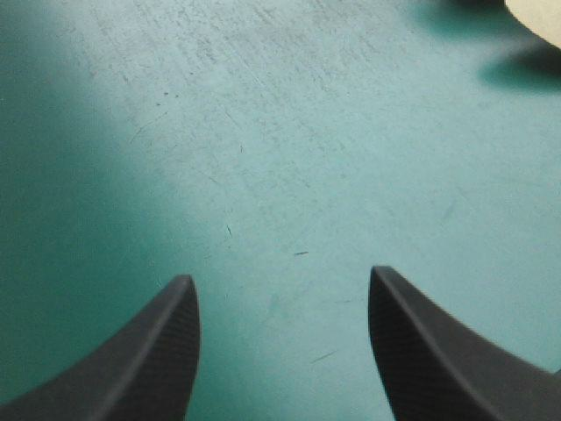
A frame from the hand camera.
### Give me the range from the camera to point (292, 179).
11.9 inches

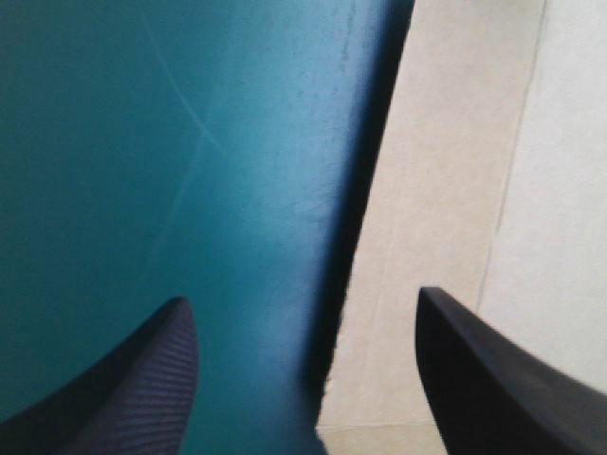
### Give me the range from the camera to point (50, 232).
10.1 inches

